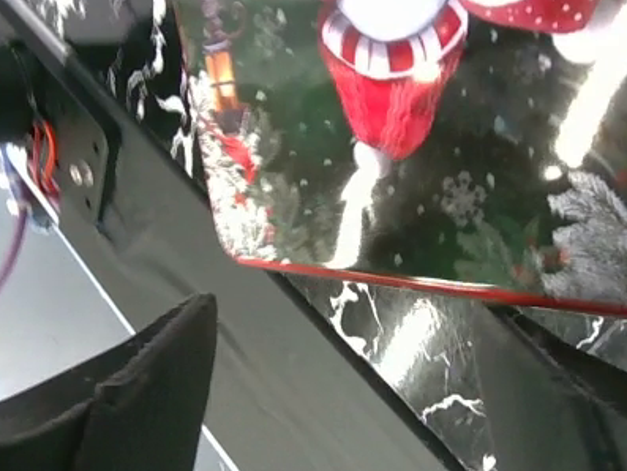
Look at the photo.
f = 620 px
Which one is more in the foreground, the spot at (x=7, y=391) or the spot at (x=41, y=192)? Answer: the spot at (x=41, y=192)
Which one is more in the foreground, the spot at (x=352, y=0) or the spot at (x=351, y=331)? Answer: the spot at (x=352, y=0)
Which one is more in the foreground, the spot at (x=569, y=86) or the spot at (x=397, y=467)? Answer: the spot at (x=569, y=86)
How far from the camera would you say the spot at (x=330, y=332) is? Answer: about 26.5 cm
